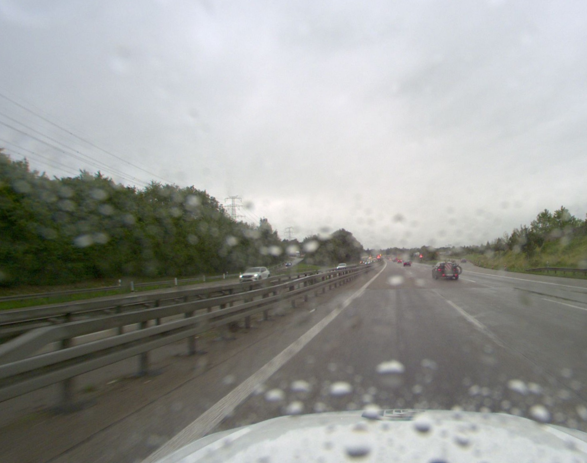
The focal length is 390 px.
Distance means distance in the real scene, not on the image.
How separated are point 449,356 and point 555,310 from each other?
19.6ft

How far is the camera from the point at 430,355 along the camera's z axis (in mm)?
5458

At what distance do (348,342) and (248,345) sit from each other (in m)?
1.83

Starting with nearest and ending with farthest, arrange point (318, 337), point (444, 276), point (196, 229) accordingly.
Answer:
point (318, 337)
point (444, 276)
point (196, 229)

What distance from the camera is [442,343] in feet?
20.7

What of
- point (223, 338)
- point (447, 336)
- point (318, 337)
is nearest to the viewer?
point (447, 336)

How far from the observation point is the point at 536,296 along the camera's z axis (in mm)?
12741

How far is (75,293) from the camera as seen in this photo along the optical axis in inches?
1552

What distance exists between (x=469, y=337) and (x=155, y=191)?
81881 mm

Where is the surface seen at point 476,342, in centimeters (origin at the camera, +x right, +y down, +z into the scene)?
(320, 192, 619)

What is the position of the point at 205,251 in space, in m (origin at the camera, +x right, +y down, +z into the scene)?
(-14.84, 3.84, 76.63)

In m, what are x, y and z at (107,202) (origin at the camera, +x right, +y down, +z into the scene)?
(-19.53, -2.90, 49.82)

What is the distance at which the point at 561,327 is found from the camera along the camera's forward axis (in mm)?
6829

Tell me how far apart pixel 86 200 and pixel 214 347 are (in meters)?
44.0

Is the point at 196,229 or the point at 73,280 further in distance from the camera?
the point at 196,229

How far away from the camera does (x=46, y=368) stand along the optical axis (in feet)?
14.4

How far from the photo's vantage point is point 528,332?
6680 millimetres

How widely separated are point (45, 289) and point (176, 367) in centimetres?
3621

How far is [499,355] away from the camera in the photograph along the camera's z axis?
17.4 ft

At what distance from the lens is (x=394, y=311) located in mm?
10614

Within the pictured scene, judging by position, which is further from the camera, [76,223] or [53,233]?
[76,223]

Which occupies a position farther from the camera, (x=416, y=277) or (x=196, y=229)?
(x=196, y=229)

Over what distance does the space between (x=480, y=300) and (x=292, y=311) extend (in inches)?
249
